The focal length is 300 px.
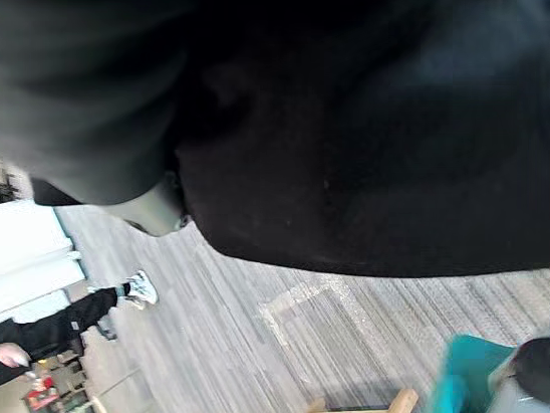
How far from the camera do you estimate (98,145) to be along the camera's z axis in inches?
3.10

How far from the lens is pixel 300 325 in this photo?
1.129m

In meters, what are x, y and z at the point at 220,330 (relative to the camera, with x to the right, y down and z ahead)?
(-0.264, 0.595, 1.436)

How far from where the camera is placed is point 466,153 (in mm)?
98

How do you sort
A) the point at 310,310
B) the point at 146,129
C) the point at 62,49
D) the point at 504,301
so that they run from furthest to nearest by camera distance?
the point at 310,310 > the point at 504,301 > the point at 146,129 > the point at 62,49

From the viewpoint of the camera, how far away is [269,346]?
4.051ft

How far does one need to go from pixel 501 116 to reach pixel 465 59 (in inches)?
0.81

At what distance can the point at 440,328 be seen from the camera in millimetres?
879

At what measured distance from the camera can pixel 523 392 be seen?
0.113m

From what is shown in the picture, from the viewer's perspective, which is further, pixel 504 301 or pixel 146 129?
pixel 504 301

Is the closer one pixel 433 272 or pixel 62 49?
pixel 62 49

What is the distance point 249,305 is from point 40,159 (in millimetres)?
1304

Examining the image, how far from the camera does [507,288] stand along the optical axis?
0.785m

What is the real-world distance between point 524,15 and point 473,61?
0.025m

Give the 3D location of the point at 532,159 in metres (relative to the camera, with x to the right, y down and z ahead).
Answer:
(0.082, -0.015, 0.102)

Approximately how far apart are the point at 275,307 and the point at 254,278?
0.146 metres

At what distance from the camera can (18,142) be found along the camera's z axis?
6.5cm

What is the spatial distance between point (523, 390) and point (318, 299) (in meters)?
1.002

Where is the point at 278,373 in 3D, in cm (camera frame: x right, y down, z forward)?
(1.3, 66.9, 121.3)

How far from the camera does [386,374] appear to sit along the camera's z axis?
0.968 m

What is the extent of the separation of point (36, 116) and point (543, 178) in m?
0.148

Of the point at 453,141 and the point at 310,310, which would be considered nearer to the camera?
the point at 453,141

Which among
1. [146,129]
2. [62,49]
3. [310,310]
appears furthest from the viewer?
[310,310]
